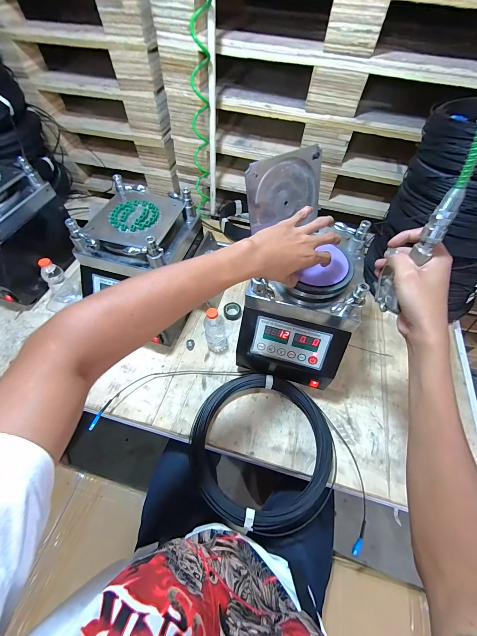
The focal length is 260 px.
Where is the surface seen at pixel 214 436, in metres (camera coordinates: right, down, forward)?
(-0.054, 0.266, 0.579)

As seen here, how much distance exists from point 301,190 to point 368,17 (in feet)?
1.46

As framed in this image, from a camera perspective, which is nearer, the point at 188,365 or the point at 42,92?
the point at 188,365

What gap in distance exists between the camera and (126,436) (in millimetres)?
1324

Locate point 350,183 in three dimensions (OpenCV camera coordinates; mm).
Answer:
(465, -559, 1065)

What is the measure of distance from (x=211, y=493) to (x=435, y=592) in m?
0.35

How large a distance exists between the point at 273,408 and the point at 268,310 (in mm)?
264

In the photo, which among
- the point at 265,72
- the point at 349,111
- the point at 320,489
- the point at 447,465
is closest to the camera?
the point at 447,465

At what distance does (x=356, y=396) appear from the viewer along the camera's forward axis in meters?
0.63

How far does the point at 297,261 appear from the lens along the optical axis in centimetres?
38.2

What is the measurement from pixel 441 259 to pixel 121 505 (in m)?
0.80

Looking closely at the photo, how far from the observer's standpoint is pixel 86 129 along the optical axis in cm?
98.4

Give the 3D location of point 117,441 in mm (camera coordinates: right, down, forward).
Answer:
(-615, 629, 1310)

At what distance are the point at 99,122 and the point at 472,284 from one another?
1330mm

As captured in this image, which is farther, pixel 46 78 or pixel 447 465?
pixel 46 78

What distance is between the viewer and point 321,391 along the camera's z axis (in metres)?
0.63

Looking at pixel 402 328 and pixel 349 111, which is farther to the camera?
pixel 349 111

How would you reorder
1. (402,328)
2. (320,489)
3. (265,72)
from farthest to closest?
1. (265,72)
2. (320,489)
3. (402,328)

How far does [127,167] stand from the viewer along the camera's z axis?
1051mm

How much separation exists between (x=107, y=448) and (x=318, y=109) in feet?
5.35

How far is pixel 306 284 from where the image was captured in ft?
1.57

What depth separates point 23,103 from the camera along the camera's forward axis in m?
0.88

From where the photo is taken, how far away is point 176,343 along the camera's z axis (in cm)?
70.2
